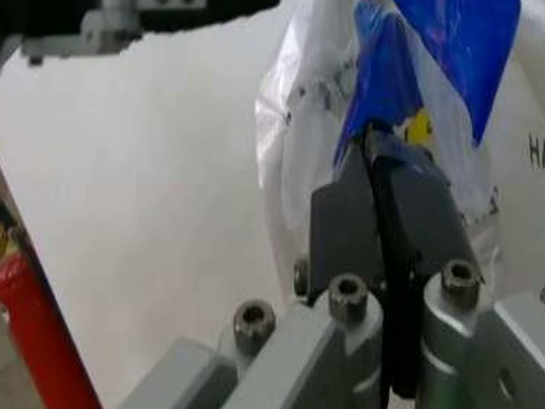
The range from the camera to the surface at (89, 64) is 709 mm.
The range from the camera to the surface at (201, 109) is 623 mm.
The range from the camera to the surface at (177, 327) is 786 mm.
The range from the camera to the surface at (154, 298) is 796 mm.
